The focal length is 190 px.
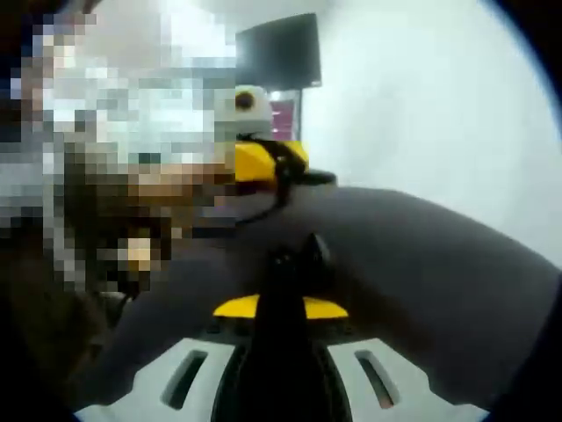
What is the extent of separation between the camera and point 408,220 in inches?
12.35

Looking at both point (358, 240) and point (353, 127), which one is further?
point (353, 127)

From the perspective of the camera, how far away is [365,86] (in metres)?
0.71

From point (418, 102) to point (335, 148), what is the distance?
712mm

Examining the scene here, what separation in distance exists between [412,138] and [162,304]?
822 mm

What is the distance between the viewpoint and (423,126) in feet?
1.55

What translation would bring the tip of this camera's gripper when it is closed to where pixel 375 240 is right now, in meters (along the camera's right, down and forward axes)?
(0.117, -0.016, 0.102)

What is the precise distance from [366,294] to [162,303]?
0.16 metres

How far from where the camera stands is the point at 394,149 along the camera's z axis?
0.66 metres

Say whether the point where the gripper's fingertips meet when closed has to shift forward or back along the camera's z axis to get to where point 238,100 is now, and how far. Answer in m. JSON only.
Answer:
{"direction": "forward", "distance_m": 0.062}

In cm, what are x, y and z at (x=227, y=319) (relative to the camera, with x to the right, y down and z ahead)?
(-2.7, 5.3, 7.8)

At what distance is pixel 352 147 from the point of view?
96.2 cm

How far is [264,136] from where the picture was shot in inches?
8.64

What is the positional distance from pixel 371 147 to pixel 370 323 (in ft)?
2.97

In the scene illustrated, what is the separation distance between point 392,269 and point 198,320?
180 millimetres

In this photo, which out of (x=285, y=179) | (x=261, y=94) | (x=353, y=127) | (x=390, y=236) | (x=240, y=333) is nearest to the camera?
(x=240, y=333)

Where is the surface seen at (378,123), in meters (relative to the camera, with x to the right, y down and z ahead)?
(0.455, -0.412, 0.711)

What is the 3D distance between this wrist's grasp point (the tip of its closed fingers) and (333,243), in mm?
111

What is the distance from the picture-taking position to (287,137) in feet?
2.18

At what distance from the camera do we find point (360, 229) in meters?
0.27

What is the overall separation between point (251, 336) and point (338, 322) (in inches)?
1.63

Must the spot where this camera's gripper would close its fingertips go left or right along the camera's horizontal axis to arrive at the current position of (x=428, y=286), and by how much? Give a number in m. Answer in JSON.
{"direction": "right", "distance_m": 0.126}

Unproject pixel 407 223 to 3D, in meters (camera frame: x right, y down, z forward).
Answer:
(0.238, 0.023, 0.291)

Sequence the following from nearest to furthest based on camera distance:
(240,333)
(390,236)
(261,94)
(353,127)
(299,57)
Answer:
(240,333) → (261,94) → (390,236) → (299,57) → (353,127)

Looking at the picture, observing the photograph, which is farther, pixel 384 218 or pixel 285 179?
pixel 384 218

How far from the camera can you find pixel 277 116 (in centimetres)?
67.5

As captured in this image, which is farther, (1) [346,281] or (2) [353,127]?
(2) [353,127]
